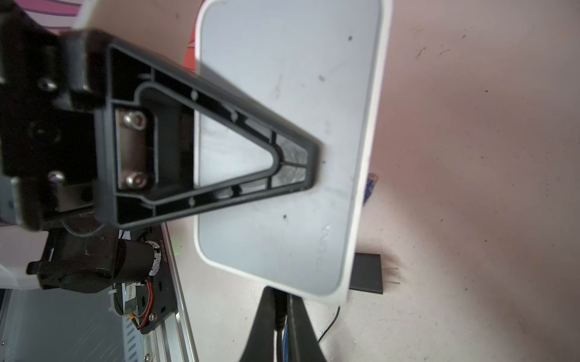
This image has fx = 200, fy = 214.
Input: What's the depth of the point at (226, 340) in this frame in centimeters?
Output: 26.8cm.
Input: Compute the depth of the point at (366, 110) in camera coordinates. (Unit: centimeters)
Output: Depth: 6.3cm.
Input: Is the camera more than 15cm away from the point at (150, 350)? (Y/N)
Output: Y
